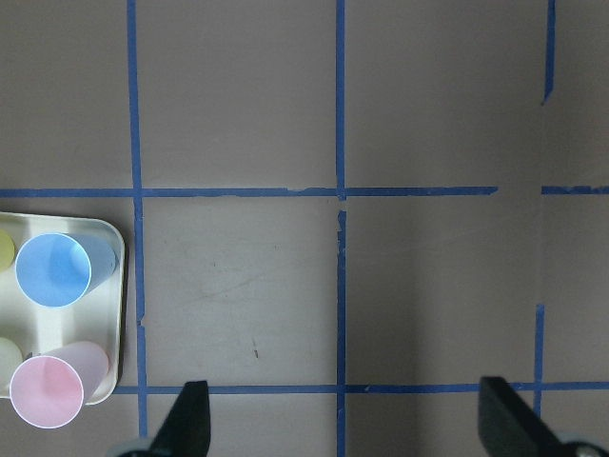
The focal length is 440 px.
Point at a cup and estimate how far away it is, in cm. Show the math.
Pixel: (53, 383)
Edges: (49, 351), (73, 418)
Span in pixels = sqrt((73 - 49)^2 + (418 - 351)^2) = 71 px
True span: about 7.4 cm
Depth = focal length * true span / span in pixels = 440 * 7.4 / 71 = 45.9 cm
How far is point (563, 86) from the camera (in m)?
0.513
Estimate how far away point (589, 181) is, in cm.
52.2
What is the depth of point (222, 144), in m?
0.514
